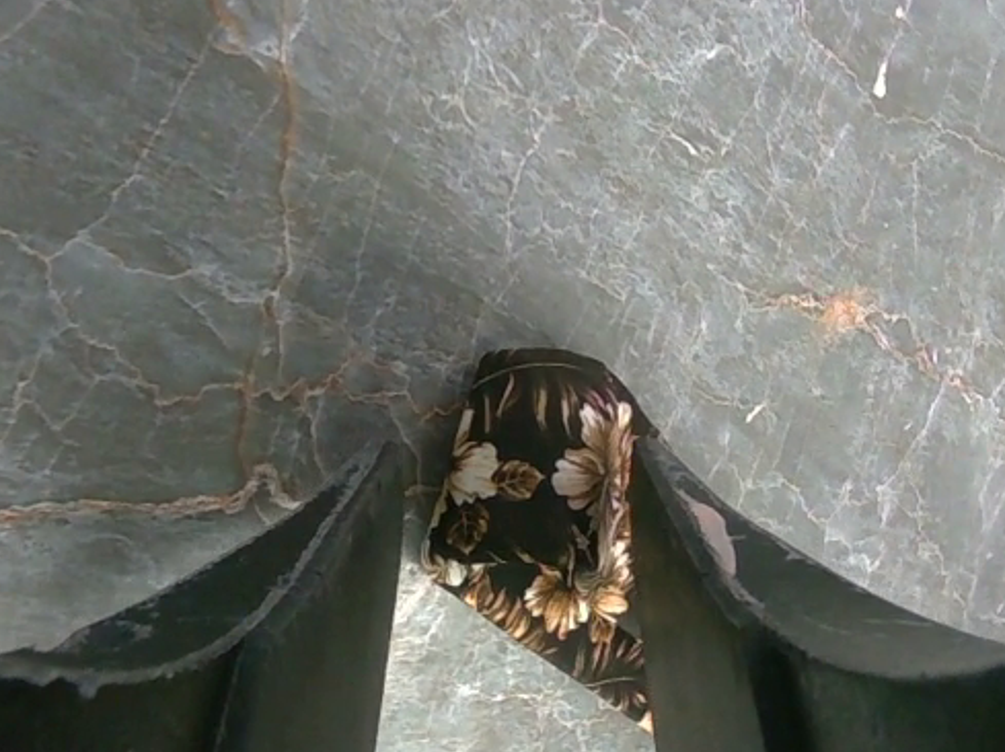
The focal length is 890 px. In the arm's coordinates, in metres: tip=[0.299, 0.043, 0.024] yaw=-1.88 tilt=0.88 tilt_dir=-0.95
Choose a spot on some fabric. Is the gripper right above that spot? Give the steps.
Fabric: at (531, 520)
Where the gripper would land: (512, 458)
Gap right in the picture ≈ 0.001 m
Gap up in the picture ≈ -0.009 m
Picture right, in the arm's axes = (cos(yaw), sin(yaw)) = (cos(-1.88), sin(-1.88)) = (-0.304, -0.953)
Picture up, in the arm's axes = (-sin(yaw), cos(yaw)) = (0.953, -0.304)
Move = gap right × picture right + gap up × picture up = 0.001 × (-0.304, -0.953) + (-0.009) × (0.953, -0.304) = (-0.009, 0.002) m
Target = tip + move = (0.299, 0.043) + (-0.009, 0.002) = (0.290, 0.045) m
Length of the move = √((-0.009)² + 0.002²) = 0.009 m
Lined up (within 0.02 m)? 0.009 < 0.02, so yes
